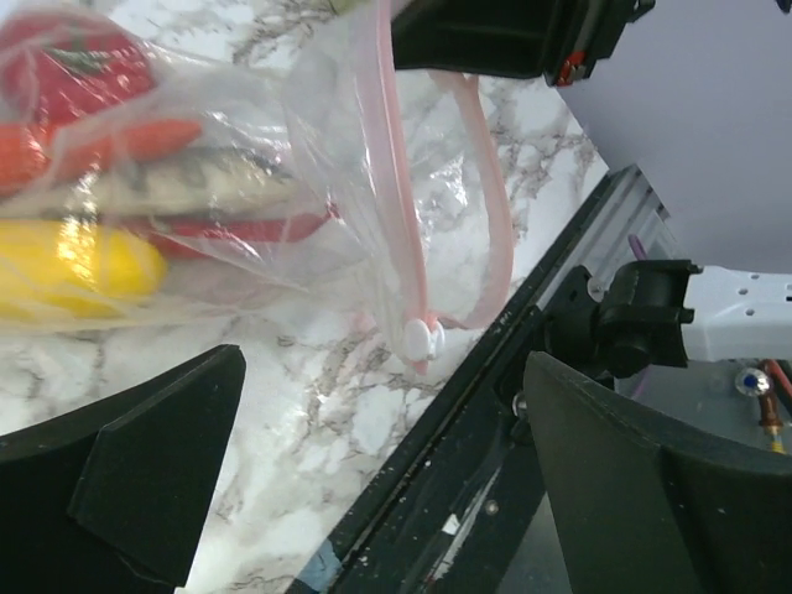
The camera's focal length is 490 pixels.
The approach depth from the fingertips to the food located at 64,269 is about 89 millimetres.
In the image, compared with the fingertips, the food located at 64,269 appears higher.
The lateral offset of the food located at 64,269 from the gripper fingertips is 164 millimetres left.
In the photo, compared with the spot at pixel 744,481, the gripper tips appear higher.
